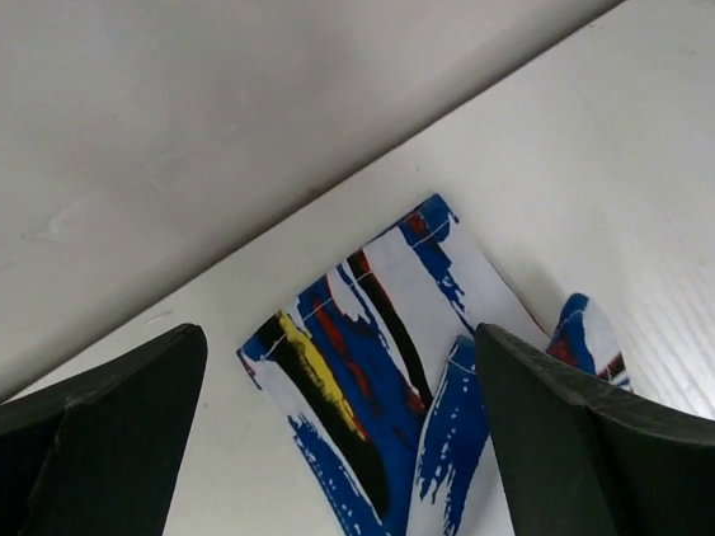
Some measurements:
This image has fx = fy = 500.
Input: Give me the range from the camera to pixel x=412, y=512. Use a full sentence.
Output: The camera sees pixel x=412, y=512 at a depth of 26.4 centimetres.
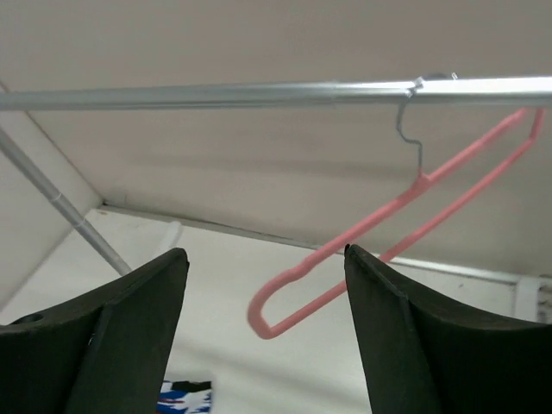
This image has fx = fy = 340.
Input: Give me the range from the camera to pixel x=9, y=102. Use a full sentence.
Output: The camera sees pixel x=9, y=102 at a depth of 36.7 centimetres.
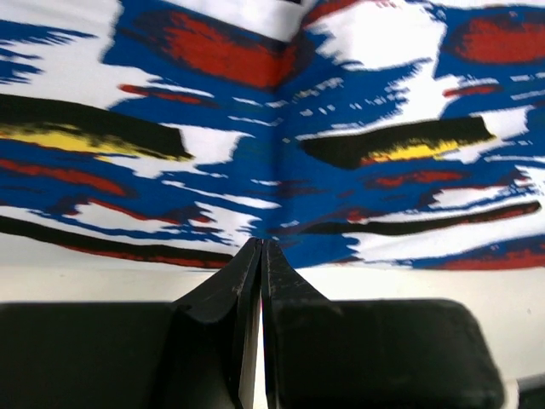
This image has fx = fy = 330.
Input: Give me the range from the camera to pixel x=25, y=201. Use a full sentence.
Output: The camera sees pixel x=25, y=201 at a depth of 18.6 centimetres.
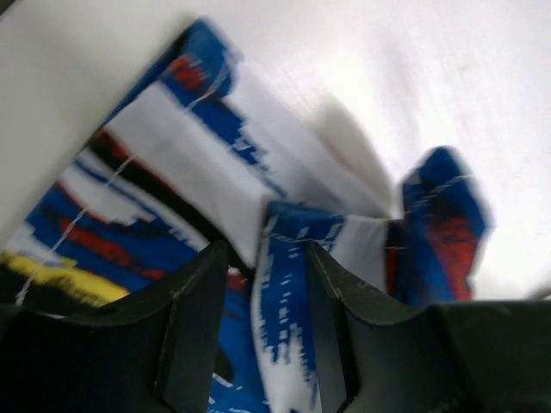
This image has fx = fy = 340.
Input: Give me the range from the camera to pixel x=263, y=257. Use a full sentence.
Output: The camera sees pixel x=263, y=257 at a depth of 16.3 centimetres.
